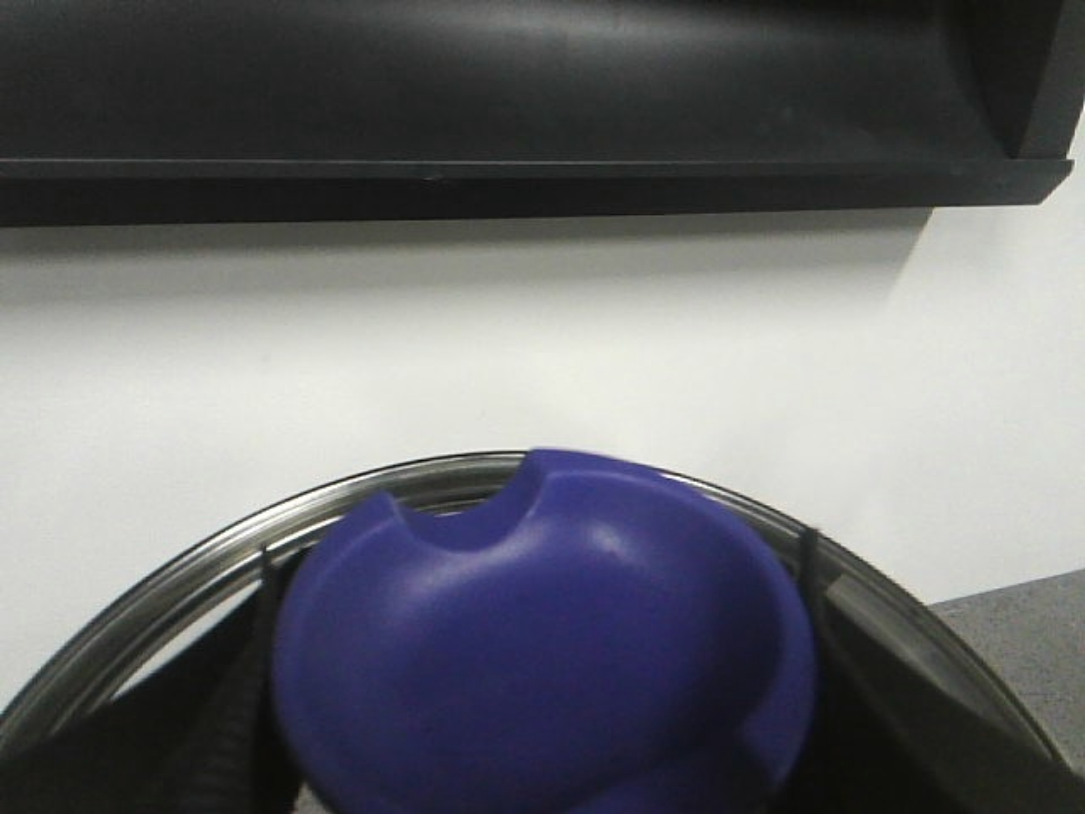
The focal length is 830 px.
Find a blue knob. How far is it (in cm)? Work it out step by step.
Location: (585, 643)
Opposite edges: (277, 632), (809, 632)
Size in the image = 809 - 277 = 532 px
Actual size ≈ 5.3 cm
Distance from the camera = focal length · actual size / size in the image = 830 · 5.3 / 532 = 8.3 cm
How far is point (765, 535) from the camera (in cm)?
18.5
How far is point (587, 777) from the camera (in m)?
0.081
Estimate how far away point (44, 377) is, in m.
0.350
